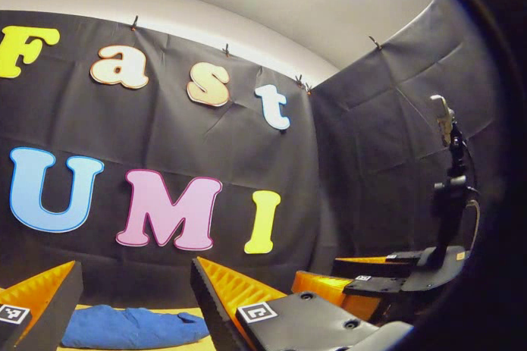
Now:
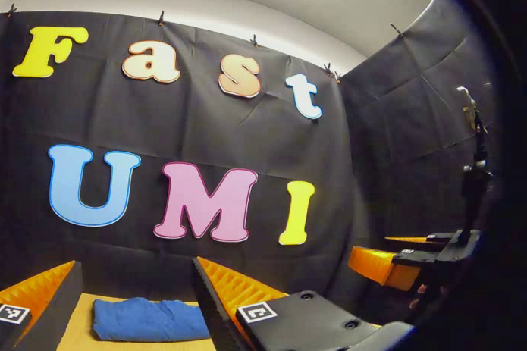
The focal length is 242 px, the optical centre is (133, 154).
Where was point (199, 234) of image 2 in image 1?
[162, 242]
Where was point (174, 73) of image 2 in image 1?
[143, 80]
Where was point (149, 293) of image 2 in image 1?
[112, 300]
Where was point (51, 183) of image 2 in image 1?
[13, 187]
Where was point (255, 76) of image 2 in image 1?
[224, 85]
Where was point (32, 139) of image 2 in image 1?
out of view
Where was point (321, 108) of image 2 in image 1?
[289, 118]
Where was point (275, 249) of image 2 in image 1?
[240, 257]
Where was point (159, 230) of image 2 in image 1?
[122, 237]
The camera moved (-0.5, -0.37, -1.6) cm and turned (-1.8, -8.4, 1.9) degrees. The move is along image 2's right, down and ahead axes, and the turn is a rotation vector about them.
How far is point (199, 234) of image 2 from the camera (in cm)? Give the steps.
Same point in image 1: (162, 242)
Lens distortion: too large to triangulate
Estimated depth ≈ 84.3 cm
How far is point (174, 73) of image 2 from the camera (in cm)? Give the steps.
Same point in image 1: (143, 80)
Lens distortion: too large to triangulate
Estimated depth ≈ 102.3 cm
